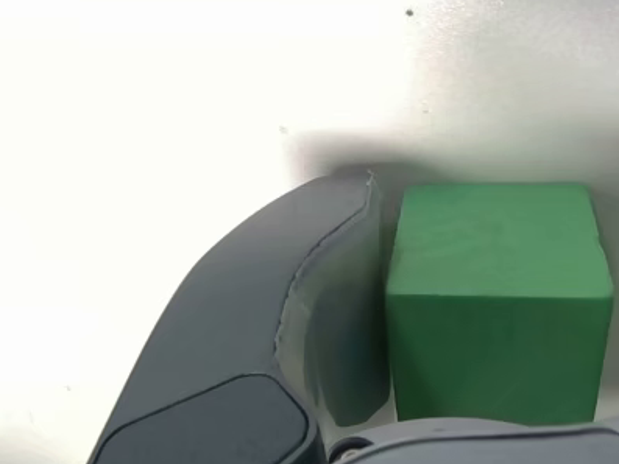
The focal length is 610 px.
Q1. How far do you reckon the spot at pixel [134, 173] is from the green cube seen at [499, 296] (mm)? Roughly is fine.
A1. 97mm.

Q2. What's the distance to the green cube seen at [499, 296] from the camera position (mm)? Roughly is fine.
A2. 99mm.

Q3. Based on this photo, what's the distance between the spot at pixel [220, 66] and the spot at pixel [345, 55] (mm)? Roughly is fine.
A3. 28mm.

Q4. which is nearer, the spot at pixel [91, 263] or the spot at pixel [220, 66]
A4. The spot at pixel [220, 66].

